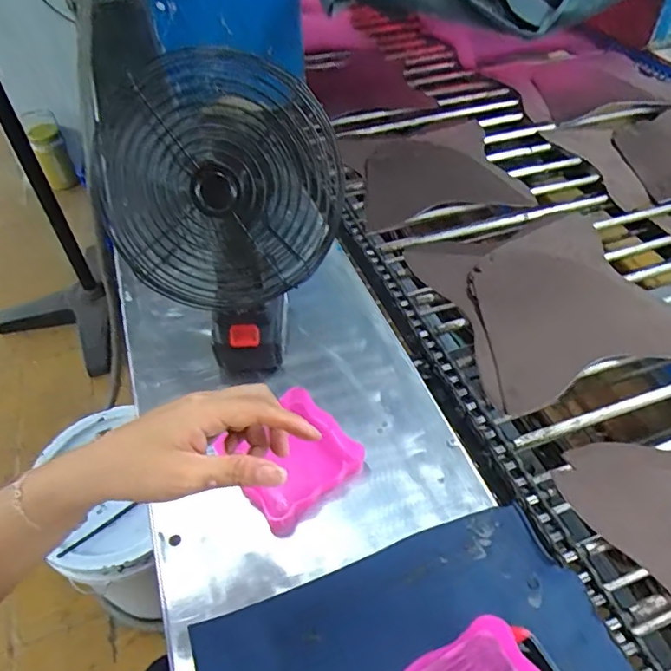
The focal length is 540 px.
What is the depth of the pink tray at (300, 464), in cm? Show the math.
Endpoints: (251, 504), (335, 420)
Real size ≈ 11.4 cm
Size in pixels = √((335 - 251)² + (504 - 420)²) = 119 px
Distance = focal length × real size / size in pixels = 540 × 11.4 / 119 = 51.7 cm
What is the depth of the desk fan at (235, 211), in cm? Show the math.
Endpoints: (227, 47), (227, 374)
Real size ≈ 31.8 cm
Size in pixels = 374 - 47 = 327 px
Distance = focal length × real size / size in pixels = 540 × 31.8 / 327 = 52.5 cm
